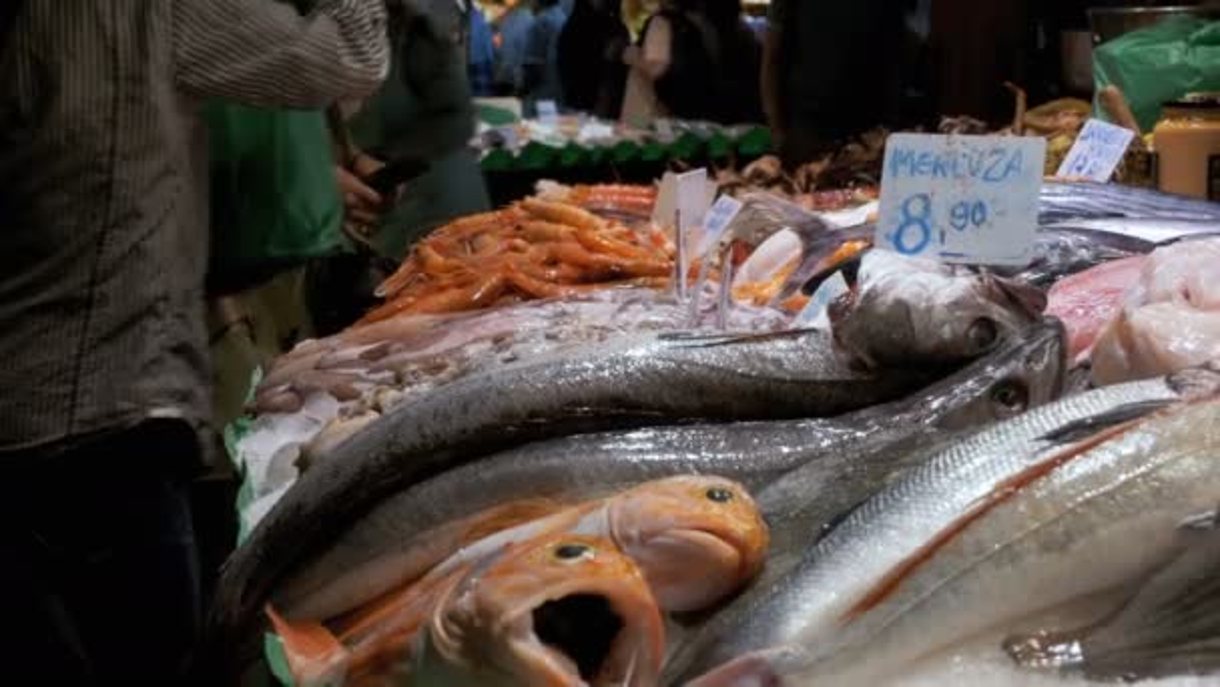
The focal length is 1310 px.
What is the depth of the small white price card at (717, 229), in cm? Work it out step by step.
Edges: (733, 197), (694, 256)
True size ≈ 14.5 cm
Size in the image = √((733 − 694)² + (256 − 197)²) = 71 px
Depth = focal length × true size ÷ size in the image = 1310 × 14.5 ÷ 71 = 267.5 cm
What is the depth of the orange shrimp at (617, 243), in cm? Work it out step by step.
Edges: (574, 236), (651, 251)
True size ≈ 19.9 cm
Size in the image = √((651 − 574)² + (251 − 236)²) = 78 px
Depth = focal length × true size ÷ size in the image = 1310 × 19.9 ÷ 78 = 334.2 cm
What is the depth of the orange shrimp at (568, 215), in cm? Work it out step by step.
Edges: (519, 204), (606, 223)
True size ≈ 25.0 cm
Size in the image = √((606 − 519)² + (223 − 204)²) = 89 px
Depth = focal length × true size ÷ size in the image = 1310 × 25.0 ÷ 89 = 368.0 cm
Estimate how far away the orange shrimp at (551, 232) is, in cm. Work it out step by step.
Edges: (521, 231), (575, 230)
True size ≈ 14.7 cm
Size in the image = √((575 − 521)² + (231 − 230)²) = 54 px
Depth = focal length × true size ÷ size in the image = 1310 × 14.7 ÷ 54 = 356.6 cm
